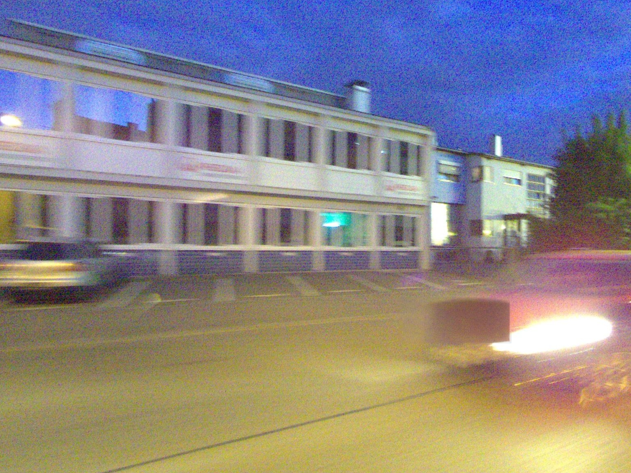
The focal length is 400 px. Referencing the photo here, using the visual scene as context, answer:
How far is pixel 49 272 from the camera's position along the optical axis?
29.4ft

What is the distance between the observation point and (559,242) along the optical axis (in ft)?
71.3

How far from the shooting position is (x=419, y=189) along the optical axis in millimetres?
19456

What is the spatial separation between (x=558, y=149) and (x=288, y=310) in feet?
75.0

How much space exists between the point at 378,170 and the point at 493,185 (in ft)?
61.0

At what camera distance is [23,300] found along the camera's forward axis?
374 inches

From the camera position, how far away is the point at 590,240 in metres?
20.4

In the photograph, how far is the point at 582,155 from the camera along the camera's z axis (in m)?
23.6

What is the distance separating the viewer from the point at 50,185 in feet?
41.5

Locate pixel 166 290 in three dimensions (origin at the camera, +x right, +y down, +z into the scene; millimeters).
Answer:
(-4160, 1449, 11428)

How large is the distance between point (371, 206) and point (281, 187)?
470 cm

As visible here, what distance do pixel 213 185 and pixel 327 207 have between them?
500 cm

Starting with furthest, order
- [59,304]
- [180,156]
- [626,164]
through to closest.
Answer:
[626,164], [180,156], [59,304]

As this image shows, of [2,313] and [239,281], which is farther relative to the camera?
[239,281]

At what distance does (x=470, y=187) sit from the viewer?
109 ft

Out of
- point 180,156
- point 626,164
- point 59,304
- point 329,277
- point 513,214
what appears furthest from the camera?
point 513,214

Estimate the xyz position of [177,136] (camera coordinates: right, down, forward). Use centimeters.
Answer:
(-473, -329, 1407)

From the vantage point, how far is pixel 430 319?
9034mm

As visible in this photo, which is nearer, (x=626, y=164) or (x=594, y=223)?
(x=594, y=223)

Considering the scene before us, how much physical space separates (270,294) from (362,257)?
7625 millimetres

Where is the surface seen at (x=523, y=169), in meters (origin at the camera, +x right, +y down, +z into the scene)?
(18.28, -5.61, 34.67)

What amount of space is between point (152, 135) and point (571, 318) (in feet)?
50.2

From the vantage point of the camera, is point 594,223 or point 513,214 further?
point 513,214
